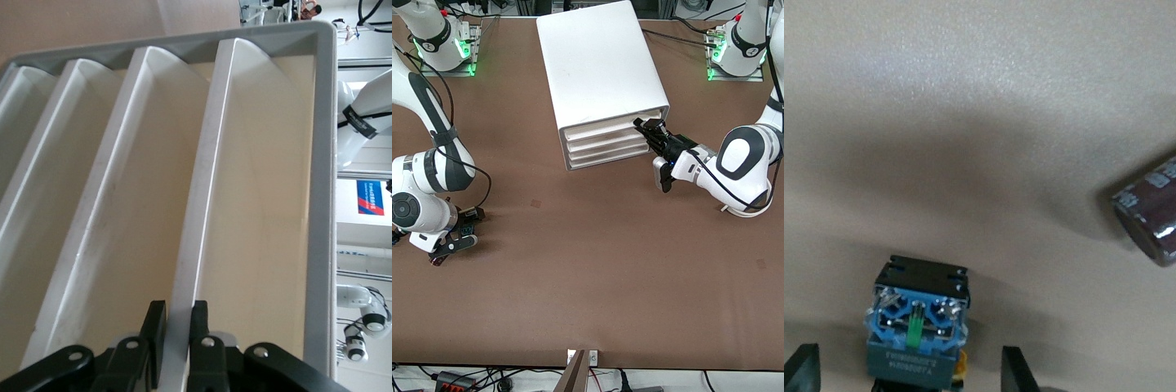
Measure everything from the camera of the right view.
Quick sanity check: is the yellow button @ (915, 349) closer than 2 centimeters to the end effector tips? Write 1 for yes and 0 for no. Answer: 0
